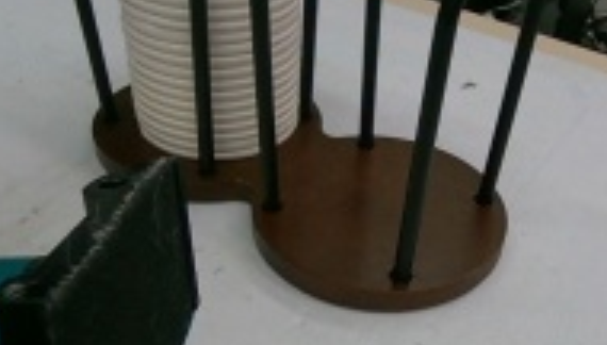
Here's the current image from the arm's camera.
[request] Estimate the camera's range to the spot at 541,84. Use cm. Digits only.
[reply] 40.8
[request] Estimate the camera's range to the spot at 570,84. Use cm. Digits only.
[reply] 41.0
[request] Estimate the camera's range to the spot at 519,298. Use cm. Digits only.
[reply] 26.1
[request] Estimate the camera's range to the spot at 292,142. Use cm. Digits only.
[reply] 33.1
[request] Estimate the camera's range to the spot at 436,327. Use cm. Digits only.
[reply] 25.0
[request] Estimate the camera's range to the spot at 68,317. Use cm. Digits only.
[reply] 7.4
